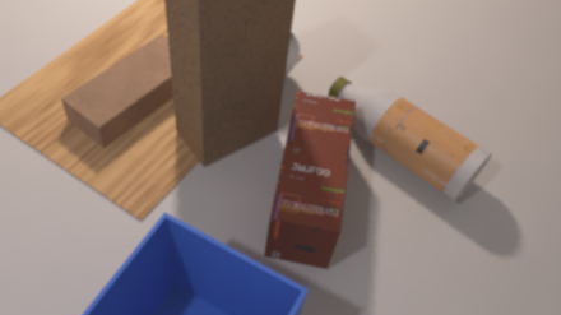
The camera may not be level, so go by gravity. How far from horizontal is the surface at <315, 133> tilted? 0°
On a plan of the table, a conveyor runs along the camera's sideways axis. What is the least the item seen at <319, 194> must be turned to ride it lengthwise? 81°
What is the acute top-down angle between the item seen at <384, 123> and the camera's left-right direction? 42°
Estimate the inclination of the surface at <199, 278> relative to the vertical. 0°
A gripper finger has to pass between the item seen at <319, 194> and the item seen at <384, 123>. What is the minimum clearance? 1 cm
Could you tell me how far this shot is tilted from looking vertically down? 39°
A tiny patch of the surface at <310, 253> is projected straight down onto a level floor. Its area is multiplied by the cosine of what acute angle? 90°
